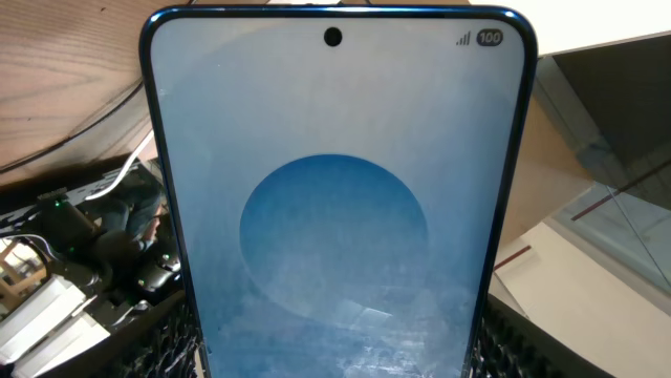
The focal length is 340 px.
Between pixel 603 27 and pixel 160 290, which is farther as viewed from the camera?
pixel 603 27

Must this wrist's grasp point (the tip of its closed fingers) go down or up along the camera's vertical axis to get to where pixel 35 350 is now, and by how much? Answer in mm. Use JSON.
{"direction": "down", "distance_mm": 198}

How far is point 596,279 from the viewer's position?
8.078ft

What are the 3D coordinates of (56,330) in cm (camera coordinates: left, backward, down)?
(39.8, -47.6, 19.8)

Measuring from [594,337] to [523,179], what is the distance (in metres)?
2.040

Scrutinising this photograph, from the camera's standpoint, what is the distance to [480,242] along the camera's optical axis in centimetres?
7.7

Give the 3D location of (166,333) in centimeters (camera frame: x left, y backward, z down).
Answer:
(3.8, -7.5, 3.2)

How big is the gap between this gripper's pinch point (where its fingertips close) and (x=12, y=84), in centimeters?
32.7

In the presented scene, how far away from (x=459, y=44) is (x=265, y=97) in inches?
1.49

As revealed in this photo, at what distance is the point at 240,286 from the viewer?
83 mm

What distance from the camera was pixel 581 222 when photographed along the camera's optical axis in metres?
2.853

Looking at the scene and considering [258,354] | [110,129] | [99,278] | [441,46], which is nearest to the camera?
[441,46]

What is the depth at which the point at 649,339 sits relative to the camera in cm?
199.5

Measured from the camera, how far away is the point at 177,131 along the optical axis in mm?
70

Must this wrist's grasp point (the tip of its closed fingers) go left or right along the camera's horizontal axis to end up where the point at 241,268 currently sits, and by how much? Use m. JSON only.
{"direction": "left", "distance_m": 0.022}

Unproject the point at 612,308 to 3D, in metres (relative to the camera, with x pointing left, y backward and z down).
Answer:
(-1.839, -2.255, 0.793)

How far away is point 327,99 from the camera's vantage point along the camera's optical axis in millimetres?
67

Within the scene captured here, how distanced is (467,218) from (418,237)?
1.1 cm

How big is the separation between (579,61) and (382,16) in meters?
1.003

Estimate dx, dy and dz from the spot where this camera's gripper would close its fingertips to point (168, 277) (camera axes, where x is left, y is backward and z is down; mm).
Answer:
(225, -356, 84)

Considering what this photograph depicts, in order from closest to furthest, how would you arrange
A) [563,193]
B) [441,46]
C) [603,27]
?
[441,46] → [603,27] → [563,193]

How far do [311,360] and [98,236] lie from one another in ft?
1.558

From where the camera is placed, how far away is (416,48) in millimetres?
63

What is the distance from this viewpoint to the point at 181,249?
8.0 centimetres

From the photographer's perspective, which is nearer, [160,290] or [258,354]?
[258,354]

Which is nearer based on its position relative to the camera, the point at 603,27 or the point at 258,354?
the point at 258,354

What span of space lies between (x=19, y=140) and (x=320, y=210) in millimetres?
410
